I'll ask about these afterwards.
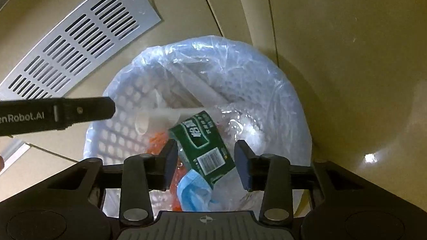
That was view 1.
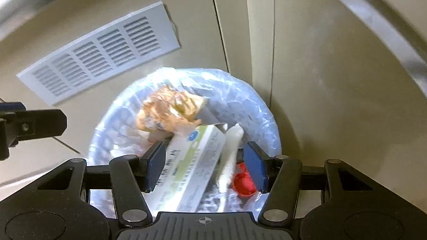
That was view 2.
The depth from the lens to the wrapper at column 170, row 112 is 30.3 cm.
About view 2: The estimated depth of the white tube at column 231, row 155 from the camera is 29.9 cm.
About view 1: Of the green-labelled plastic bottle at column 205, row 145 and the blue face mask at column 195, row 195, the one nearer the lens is the blue face mask.
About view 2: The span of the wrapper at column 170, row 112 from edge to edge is 7.4 cm.
